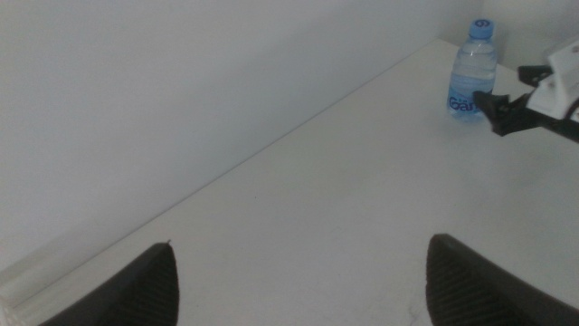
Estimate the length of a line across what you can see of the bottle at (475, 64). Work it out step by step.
True span ≈ 16.4 cm
Endpoints: (464, 121), (484, 19)
Span in pixels = √((484 − 464)² + (121 − 19)²) = 104 px
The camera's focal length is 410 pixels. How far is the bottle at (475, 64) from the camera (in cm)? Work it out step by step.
Distance from the camera = focal length × true span / span in pixels = 410 × 16.4 / 104 = 64.7 cm
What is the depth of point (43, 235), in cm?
56.8
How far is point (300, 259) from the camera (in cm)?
58.0
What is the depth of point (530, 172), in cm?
59.0
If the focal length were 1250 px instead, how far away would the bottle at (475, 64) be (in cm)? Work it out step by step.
Distance from the camera = focal length × true span / span in pixels = 1250 × 16.4 / 104 = 197.1 cm
